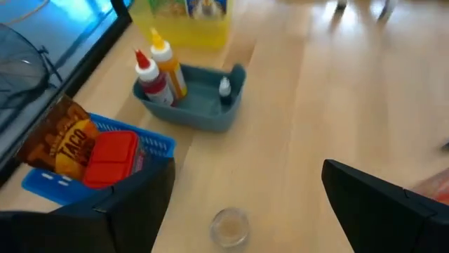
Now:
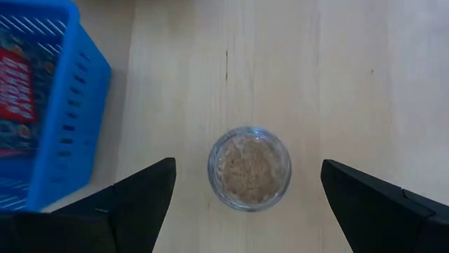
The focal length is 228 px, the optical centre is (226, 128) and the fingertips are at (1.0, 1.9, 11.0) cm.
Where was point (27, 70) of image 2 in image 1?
[143, 160]
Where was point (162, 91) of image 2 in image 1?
[197, 181]
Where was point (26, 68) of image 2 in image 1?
[143, 159]
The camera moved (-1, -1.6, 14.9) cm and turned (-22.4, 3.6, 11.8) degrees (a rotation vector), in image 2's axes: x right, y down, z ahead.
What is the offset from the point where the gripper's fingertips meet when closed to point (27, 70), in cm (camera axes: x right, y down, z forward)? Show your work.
In image 1: (143, 160)
Lens distortion: small
Corrected for the turn = (143, 160) rotated by (22.4, -3.6, -11.8) degrees = (125, 88)
Shift in x = 125 − 27 = 98 px
Pixels from centre = 125 − 226 = -101 px
Depth = (focal length × move right − pixels from centre × move ahead) / shift = (228 × (-1) − (-101) × 14.9) / 98 = (-228 − (-1504.9)) / 98 = 1276.9 / 98 = 13.0 cm
Right of the camera ≈ -11.6 cm
Down from the camera ≈ -3.4 cm
Offset = (right, down, depth) − fingertips = (-11.6, -3.4, 13.0) − (1.0, 1.9, 11.0) = (-12.6, -5.3, 2.0) cm
If I closed now, would that point be between the fingertips? no
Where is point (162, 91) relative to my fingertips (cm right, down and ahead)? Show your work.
In image 1: (197, 181)
Lens distortion: small
Corrected for the turn = (197, 181) rotated by (22.4, -3.6, -11.8) degrees = (185, 98)
Shift in x = 185 − 162 = 23 px
Pixels from centre = 185 − 226 = -41 px
Depth = (focal length × move right − pixels from centre × move ahead) / shift = (228 × (-1) − (-41) × 14.9) / 23 = (-228 − (-610.9)) / 23 = 382.9 / 23 = 16.6 cm
Right of the camera = (x − centre x) × depth / focal length = (162 − 226) × 16.6 / 228 = -4.7 cm
Down from the camera = (y − centre y) × depth / focal length = (91 − 128) × 16.6 / 228 = -2.7 cm
Offset = (right, down, depth) − fingertips = (-4.7, -2.7, 16.6) − (1.0, 1.9, 11.0) = (-5.7, -4.6, 5.6) cm
If I closed now, would that point be between the fingertips? no
